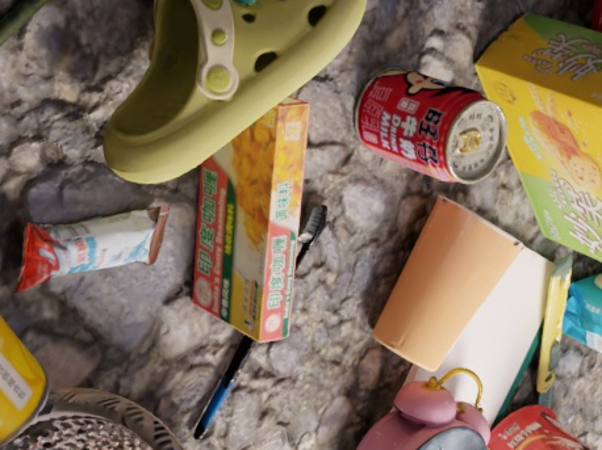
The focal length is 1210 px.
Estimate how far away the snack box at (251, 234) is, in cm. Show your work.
Opposite edges: (281, 101), (263, 342)
Real size ~ 15.4 cm
Apparent size = sqrt((281 - 263)**2 + (342 - 101)**2) = 242 px
Distance from the camera = focal length * real size / apparent size = 1210 * 15.4 / 242 = 77.0 cm
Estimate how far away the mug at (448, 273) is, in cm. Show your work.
Opposite edges: (483, 218), (398, 355)
Real size ~ 12.6 cm
Apparent size = sqrt((483 - 398)**2 + (355 - 218)**2) = 161 px
Distance from the camera = focal length * real size / apparent size = 1210 * 12.6 / 161 = 94.7 cm
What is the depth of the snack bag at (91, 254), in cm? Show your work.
Opposite edges: (22, 257), (163, 238)
Real size ~ 8.6 cm
Apparent size = sqrt((163 - 22)**2 + (257 - 238)**2) = 142 px
Distance from the camera = focal length * real size / apparent size = 1210 * 8.6 / 142 = 73.3 cm
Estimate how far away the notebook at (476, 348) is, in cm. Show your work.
Opposite edges: (531, 250), (406, 382)
Real size ~ 15.9 cm
Apparent size = sqrt((531 - 406)**2 + (382 - 250)**2) = 182 px
Distance from the camera = focal length * real size / apparent size = 1210 * 15.9 / 182 = 105.7 cm
